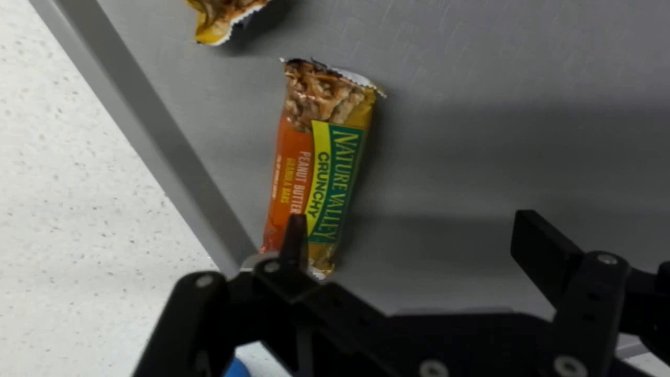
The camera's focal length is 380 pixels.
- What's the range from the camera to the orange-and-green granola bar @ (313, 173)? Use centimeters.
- around 19 centimeters
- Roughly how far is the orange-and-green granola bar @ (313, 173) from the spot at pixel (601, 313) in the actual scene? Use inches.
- around 5 inches
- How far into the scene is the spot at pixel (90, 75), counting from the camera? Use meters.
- around 0.18 meters
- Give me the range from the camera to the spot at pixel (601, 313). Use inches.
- around 3 inches
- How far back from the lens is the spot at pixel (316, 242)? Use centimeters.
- around 21 centimeters
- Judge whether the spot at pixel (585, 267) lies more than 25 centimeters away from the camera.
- no
